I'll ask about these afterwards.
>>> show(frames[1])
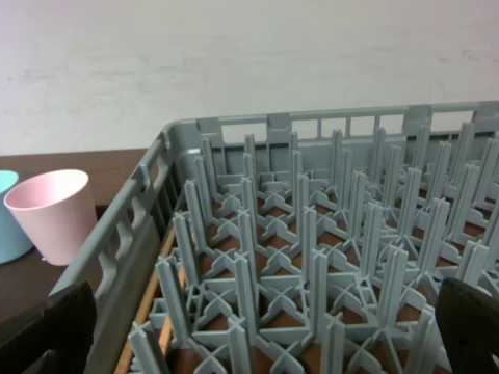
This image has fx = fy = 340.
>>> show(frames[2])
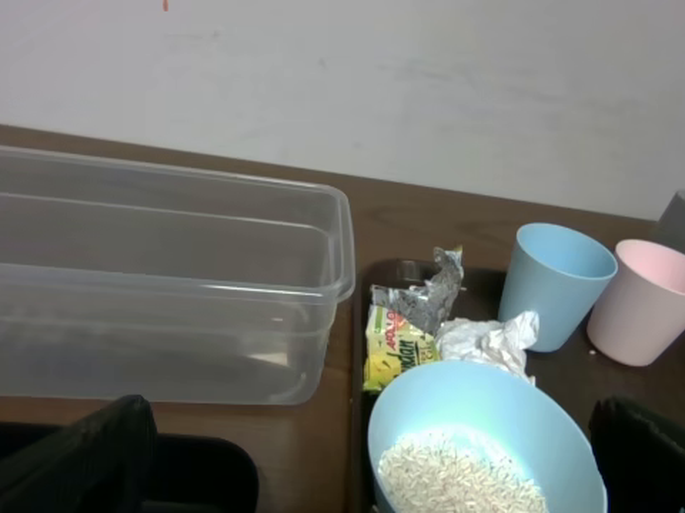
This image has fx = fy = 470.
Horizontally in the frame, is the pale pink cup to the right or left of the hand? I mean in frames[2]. Right.
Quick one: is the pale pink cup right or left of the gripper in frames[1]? Left.
